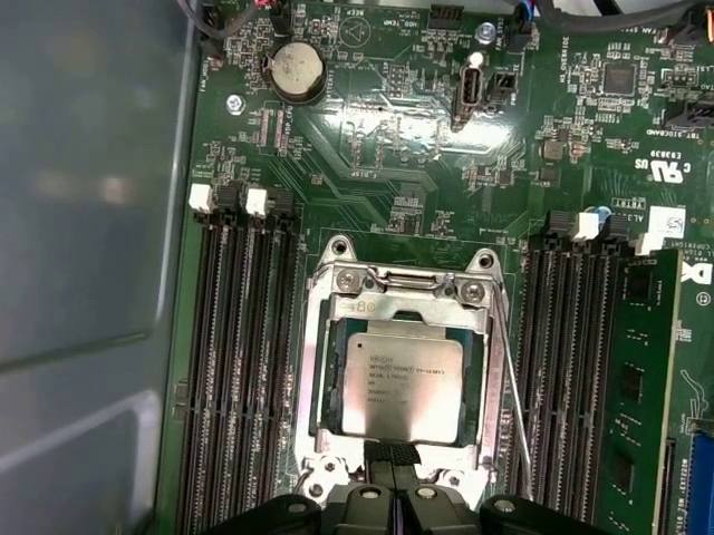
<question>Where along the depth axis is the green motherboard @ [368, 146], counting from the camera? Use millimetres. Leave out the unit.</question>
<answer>171</answer>
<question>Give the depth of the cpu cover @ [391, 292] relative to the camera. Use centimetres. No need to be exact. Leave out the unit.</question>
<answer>16</answer>
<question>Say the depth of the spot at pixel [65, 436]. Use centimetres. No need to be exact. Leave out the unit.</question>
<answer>12</answer>
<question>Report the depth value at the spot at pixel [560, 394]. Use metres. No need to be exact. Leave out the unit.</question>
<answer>0.16</answer>
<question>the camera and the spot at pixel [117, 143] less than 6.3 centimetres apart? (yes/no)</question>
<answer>no</answer>
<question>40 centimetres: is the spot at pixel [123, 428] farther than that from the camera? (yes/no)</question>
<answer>no</answer>
